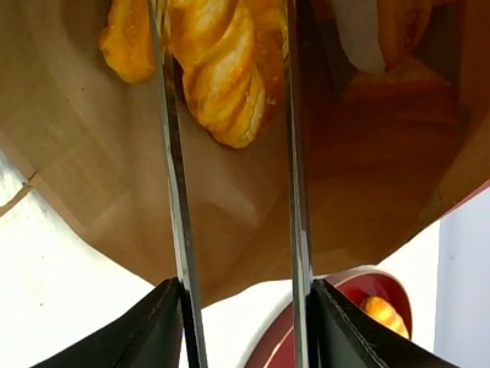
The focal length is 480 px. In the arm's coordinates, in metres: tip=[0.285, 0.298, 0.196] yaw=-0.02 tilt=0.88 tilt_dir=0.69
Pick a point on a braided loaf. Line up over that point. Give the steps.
Braided loaf: at (214, 31)
Going straight down, the gripper lands at: (50, 158)
Gap right in the image ~ 0.074 m
Gap up in the image ~ 0.064 m
Image right, in the arm's axes = (cos(yaw), sin(yaw)) = (cos(-0.02), sin(-0.02)) = (1.000, -0.020)
Image up, in the arm's axes = (-sin(yaw), cos(yaw)) = (0.020, 1.000)
Move = gap right * image right + gap up * image up = 0.074 * (1.000, -0.020) + 0.064 * (0.020, 1.000) = (0.075, 0.063) m
Target = tip + move = (0.285, 0.298) + (0.075, 0.063) = (0.360, 0.361) m
Distance to move = sqrt(0.075**2 + 0.063**2) = 0.098 m
Lined up to begin with (within 0.02 m)? 0.098 >= 0.02, so no
